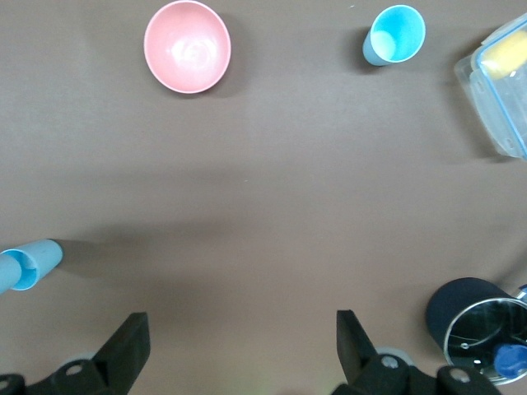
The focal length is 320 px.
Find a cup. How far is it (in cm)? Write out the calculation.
Position in the image: (398, 32)
Edges: (371, 25), (419, 49)
Size in the image = √((419 - 371)² + (49 - 25)²) = 54 px
Physical size ≈ 8.1 cm
Distance = focal length × physical size / size in the image = 320 × 8.1 / 54 = 48.0 cm
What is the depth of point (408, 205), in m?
0.58
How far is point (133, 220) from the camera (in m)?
0.60
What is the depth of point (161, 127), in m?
0.56
